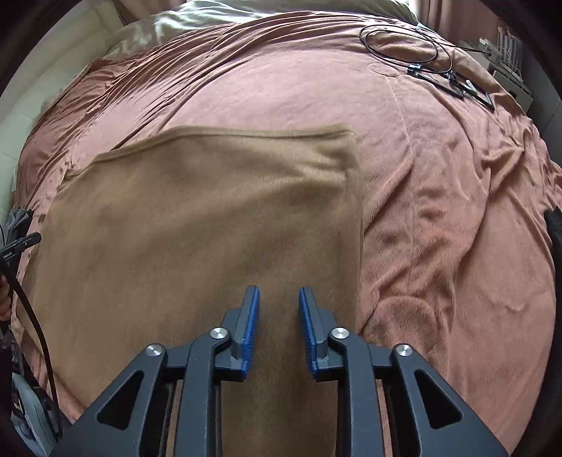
depth reading for pixel column 257, row 419 = 4.2 inches
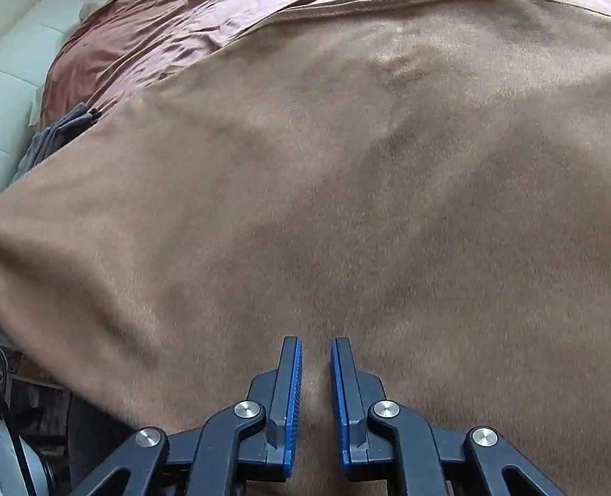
depth reading for pixel column 405, row 6 = 6.9 inches
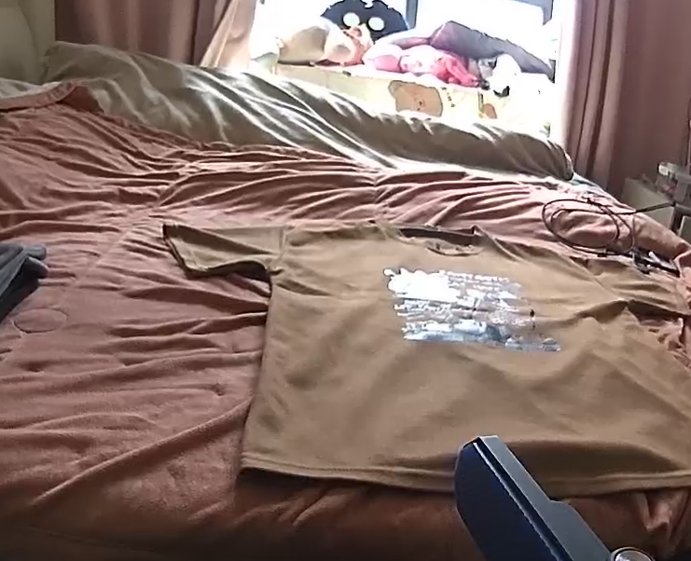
depth reading for pixel column 448, row 549 = 14.2 inches
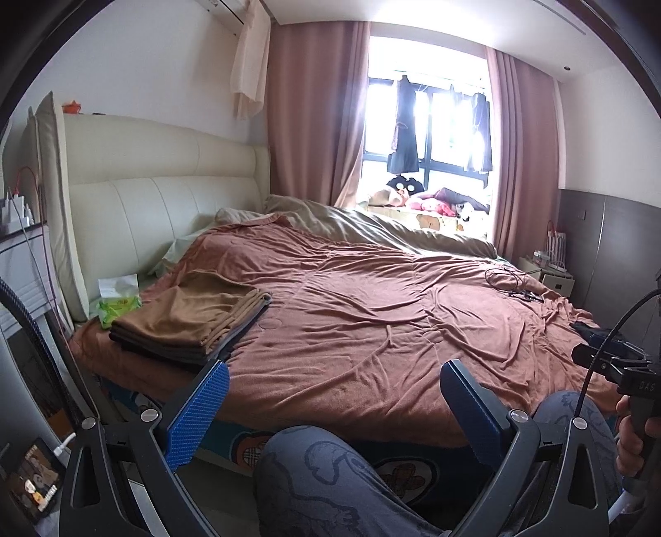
depth reading for pixel column 171, row 131 = 31.3 inches
